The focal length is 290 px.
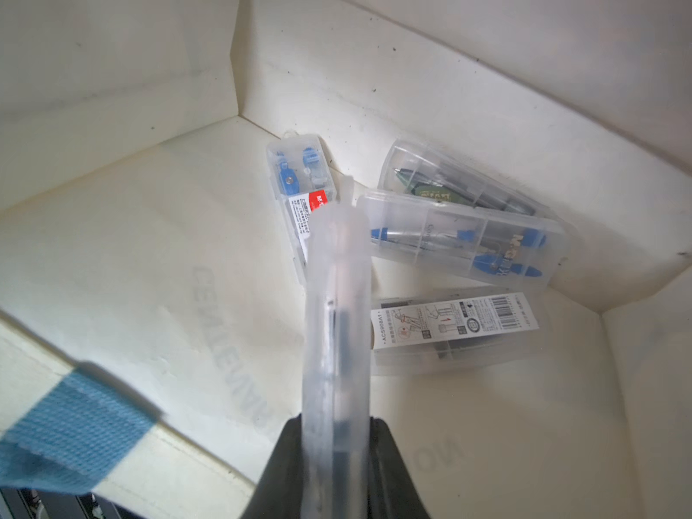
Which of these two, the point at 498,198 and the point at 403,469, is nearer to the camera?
the point at 403,469

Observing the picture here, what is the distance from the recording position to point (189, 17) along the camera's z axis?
170 millimetres

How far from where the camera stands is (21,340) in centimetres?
9.4

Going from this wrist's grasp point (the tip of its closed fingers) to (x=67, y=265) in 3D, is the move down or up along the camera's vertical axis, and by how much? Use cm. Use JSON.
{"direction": "up", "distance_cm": 5.1}

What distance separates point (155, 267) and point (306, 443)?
0.351ft

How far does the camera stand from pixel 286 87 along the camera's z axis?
0.779 feet

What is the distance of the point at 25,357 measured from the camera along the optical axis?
9.4cm

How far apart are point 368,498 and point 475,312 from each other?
6.46 inches

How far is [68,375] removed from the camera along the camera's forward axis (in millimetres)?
98

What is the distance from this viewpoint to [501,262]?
218mm

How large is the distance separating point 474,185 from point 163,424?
0.781ft

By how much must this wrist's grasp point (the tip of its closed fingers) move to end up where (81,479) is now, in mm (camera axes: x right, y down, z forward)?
(-96, 25, 9)

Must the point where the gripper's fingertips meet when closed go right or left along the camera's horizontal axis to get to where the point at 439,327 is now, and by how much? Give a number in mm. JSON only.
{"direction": "right", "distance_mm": 69}

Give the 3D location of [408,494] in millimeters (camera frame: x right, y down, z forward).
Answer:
(13, 48, 63)

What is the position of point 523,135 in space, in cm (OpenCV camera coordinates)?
(12.1, -7.9, 20.8)

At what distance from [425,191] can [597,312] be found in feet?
0.519

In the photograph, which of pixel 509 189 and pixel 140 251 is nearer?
pixel 140 251

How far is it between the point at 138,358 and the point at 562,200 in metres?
0.276

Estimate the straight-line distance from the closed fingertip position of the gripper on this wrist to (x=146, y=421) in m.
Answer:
0.076

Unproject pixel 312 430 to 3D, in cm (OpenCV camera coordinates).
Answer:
(-1.0, 4.5, 8.1)

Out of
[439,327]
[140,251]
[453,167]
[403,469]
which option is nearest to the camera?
[403,469]

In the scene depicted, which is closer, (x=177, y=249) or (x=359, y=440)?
(x=359, y=440)

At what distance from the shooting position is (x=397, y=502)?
61 millimetres

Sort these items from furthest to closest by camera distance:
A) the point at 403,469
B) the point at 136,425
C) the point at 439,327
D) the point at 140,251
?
1. the point at 439,327
2. the point at 140,251
3. the point at 136,425
4. the point at 403,469

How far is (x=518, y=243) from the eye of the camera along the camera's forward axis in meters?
0.211

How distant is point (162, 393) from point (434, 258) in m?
0.183

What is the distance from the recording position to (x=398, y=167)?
0.236 metres
